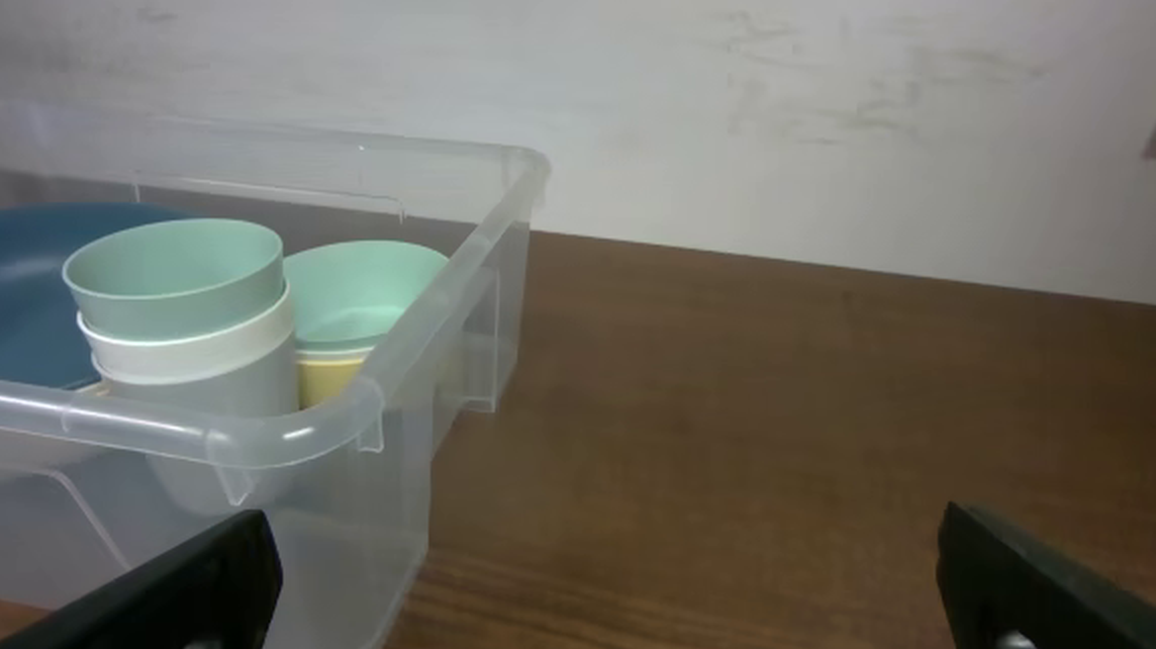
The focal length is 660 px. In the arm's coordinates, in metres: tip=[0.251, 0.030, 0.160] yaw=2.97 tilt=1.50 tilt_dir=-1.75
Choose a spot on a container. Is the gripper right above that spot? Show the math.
Container: at (65, 522)
Going straight down, the gripper lands: below the image
Error right in the image ≈ -0.168 m
Error up in the image ≈ 0.086 m
Image right, in the arm's axes = (cos(yaw), sin(yaw)) = (cos(2.97), sin(2.97)) = (-0.985, 0.171)
Image up, in the arm's axes = (-sin(yaw), cos(yaw)) = (-0.171, -0.985)
Move = error right · image right + error up · image up = -0.168 · (-0.985, 0.171) + 0.086 · (-0.171, -0.985) = (0.151, -0.113) m
New position = tip + move = (0.251, 0.030) + (0.151, -0.113) = (0.402, -0.083) m
Distance to move = √(0.151² + (-0.113)²) = 0.189 m
Lined up (within 0.02 m)? 0.189 ≥ 0.02, so no
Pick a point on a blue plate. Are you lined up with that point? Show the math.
Blue plate: at (17, 336)
Going straight down, the gripper lands: below the image
Error right in the image ≈ -0.334 m
Error up in the image ≈ 0.260 m
Image right, in the arm's axes = (cos(yaw), sin(yaw)) = (cos(2.97), sin(2.97)) = (-0.985, 0.171)
Image up, in the arm's axes = (-sin(yaw), cos(yaw)) = (-0.171, -0.985)
Move = error right · image right + error up · image up = -0.334 · (-0.985, 0.171) + 0.260 · (-0.171, -0.985) = (0.285, -0.313) m
New position = tip + move = (0.251, 0.030) + (0.285, -0.313) = (0.536, -0.283) m
Distance to move = √(0.285² + (-0.313)²) = 0.423 m
Lined up (within 0.02 m)? 0.423 ≥ 0.02, so no
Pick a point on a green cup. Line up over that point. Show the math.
Green cup: at (134, 269)
Going straight down, the gripper lands: below the image
Error right in the image ≈ -0.194 m
Error up in the image ≈ 0.183 m
Image right, in the arm's axes = (cos(yaw), sin(yaw)) = (cos(2.97), sin(2.97)) = (-0.985, 0.171)
Image up, in the arm's axes = (-sin(yaw), cos(yaw)) = (-0.171, -0.985)
Move = error right · image right + error up · image up = -0.194 · (-0.985, 0.171) + 0.183 · (-0.171, -0.985) = (0.160, -0.213) m
New position = tip + move = (0.251, 0.030) + (0.160, -0.213) = (0.411, -0.183) m
Distance to move = √(0.160² + (-0.213)²) = 0.266 m
Lined up to begin with (within 0.02 m)? 0.266 ≥ 0.02, so no
